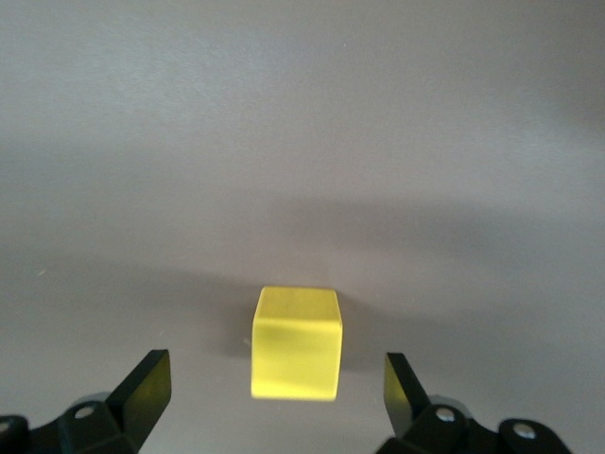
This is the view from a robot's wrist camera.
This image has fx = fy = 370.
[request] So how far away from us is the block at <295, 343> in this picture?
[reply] 19.6 cm.
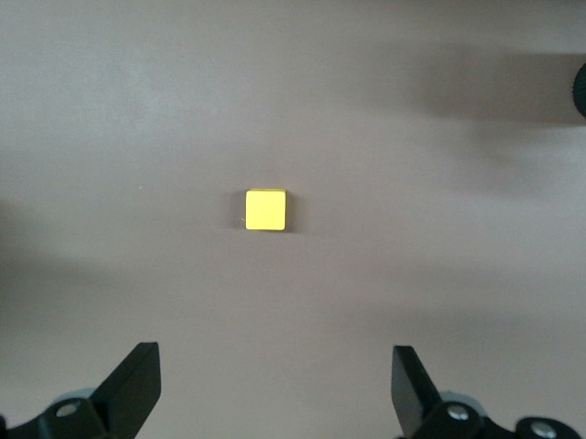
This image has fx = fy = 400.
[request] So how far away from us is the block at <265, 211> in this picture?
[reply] 50.1 cm.
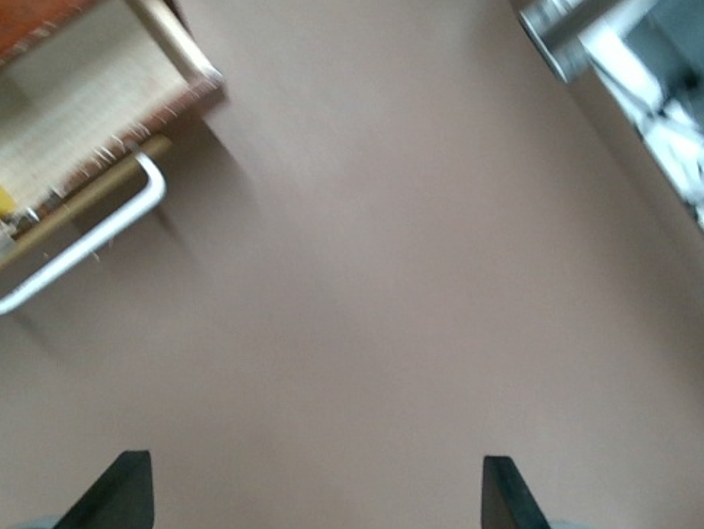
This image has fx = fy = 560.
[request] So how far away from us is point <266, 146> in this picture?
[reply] 59.2 cm.
